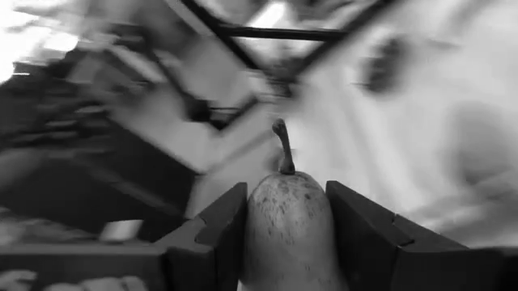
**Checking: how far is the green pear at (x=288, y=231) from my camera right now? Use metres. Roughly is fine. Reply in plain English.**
Roughly 0.08 m.

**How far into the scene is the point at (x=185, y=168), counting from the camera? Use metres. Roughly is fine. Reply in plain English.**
Approximately 2.61 m.

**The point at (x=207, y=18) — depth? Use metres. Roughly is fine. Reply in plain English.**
0.64 m.

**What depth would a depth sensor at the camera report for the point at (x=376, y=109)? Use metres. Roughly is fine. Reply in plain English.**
Depth: 0.48 m.

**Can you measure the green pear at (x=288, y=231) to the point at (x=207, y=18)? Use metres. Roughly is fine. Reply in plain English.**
Around 0.67 m, point to point.

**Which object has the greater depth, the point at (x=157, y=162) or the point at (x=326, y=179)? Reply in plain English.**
It would be the point at (x=157, y=162).

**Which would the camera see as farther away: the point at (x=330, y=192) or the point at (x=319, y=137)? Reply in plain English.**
The more distant is the point at (x=319, y=137).

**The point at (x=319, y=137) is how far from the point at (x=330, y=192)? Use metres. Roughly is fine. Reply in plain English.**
I'd say 0.46 m.

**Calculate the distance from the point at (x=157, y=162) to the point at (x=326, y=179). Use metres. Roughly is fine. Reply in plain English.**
Roughly 2.19 m.

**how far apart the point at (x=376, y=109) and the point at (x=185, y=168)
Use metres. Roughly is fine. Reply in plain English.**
About 2.36 m.

